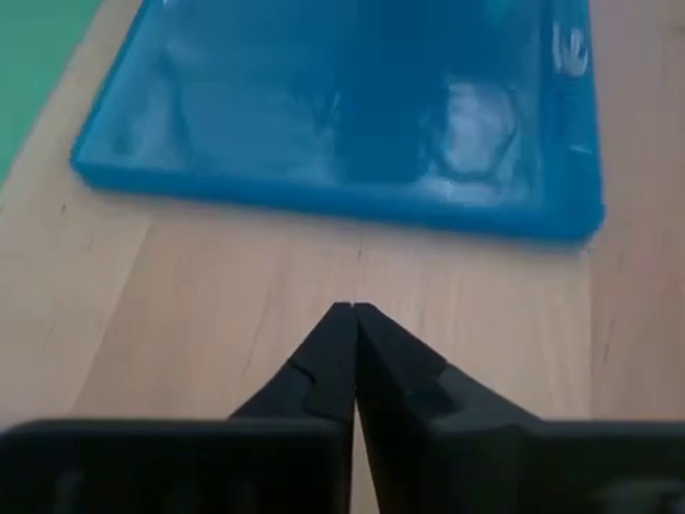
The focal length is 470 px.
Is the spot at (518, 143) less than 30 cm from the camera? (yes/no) Yes
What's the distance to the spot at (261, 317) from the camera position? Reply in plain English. The camera is 14.0 cm from the spot at (261, 317).
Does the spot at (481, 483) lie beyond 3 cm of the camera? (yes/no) Yes
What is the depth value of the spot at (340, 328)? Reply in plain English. Its depth is about 9.0 cm.
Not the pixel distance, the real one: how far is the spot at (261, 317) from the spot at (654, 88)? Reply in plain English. Around 15.9 cm, point to point.
